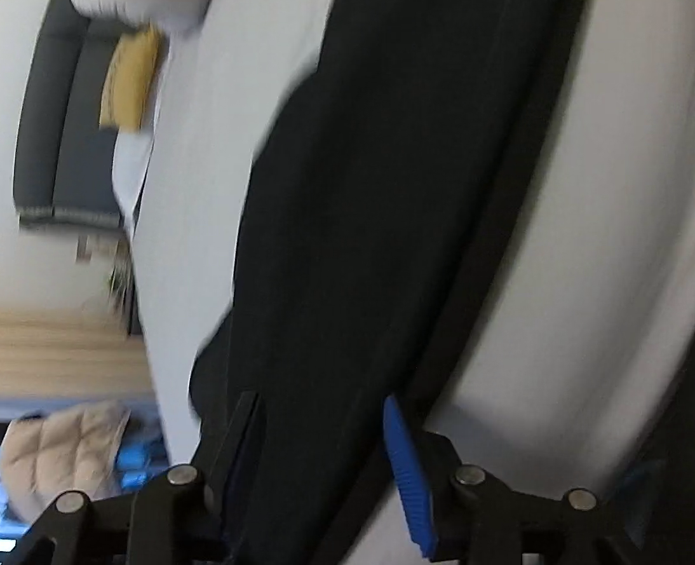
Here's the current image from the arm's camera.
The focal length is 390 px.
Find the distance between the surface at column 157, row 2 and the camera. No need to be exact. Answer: 27 inches
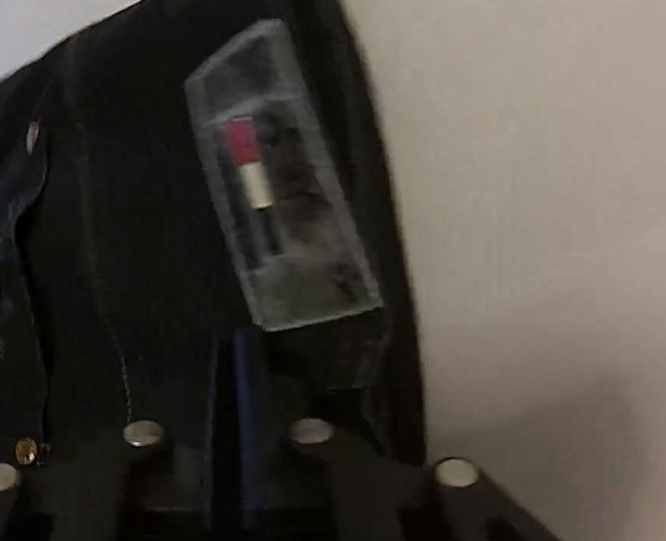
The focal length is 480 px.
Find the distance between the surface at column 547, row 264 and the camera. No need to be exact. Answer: 5 inches
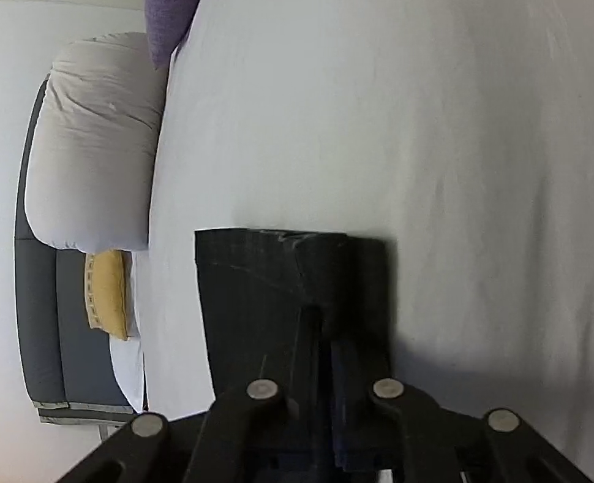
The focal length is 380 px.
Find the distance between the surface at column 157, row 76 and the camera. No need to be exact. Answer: 36 inches
